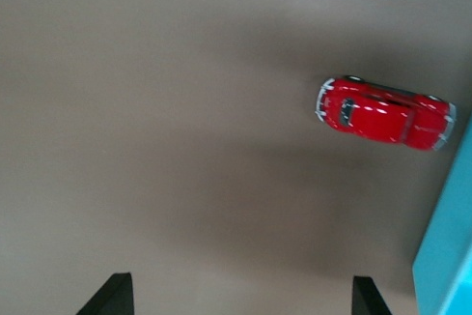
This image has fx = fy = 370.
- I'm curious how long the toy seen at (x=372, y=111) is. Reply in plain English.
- It's 0.112 m long.
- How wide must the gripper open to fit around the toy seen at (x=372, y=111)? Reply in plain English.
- 0.045 m wide.
